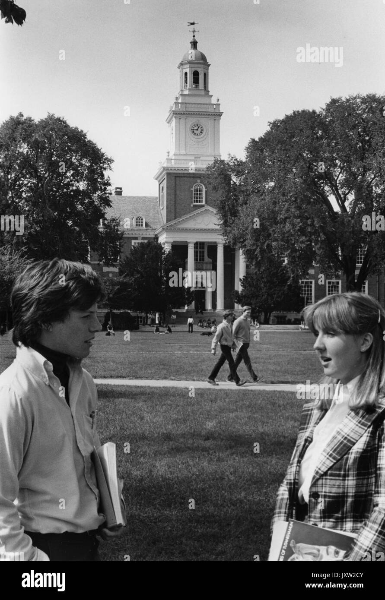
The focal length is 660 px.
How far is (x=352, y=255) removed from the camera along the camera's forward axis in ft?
116

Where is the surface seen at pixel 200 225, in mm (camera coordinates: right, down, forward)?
(891, -8135, 71312)

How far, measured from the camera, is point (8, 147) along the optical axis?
4175 centimetres

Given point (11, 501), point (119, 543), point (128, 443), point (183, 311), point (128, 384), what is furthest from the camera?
point (183, 311)

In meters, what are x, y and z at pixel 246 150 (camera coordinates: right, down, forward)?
(3.25, -8.97, 39.28)

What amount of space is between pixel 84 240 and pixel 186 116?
31.1 metres

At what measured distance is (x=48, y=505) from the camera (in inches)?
97.4

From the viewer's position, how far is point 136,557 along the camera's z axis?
4754mm

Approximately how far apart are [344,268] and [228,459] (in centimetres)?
2936

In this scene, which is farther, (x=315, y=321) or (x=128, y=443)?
(x=128, y=443)

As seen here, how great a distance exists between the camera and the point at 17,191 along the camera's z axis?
134 ft

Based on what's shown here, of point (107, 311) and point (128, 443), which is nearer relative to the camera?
point (128, 443)

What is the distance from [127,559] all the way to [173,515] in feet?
3.40

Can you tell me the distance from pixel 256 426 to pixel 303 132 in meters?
27.5

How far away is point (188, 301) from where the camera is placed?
55062 millimetres

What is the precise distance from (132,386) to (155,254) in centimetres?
4012

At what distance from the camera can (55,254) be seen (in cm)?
4034

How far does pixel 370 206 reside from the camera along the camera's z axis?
3319cm

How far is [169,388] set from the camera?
13.3m

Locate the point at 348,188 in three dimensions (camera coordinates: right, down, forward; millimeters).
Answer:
(8018, -5757, 33875)

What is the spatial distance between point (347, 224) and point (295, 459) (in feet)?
103

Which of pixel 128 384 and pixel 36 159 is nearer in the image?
pixel 128 384

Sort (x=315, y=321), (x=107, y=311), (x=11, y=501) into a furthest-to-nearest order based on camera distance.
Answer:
(x=107, y=311)
(x=315, y=321)
(x=11, y=501)
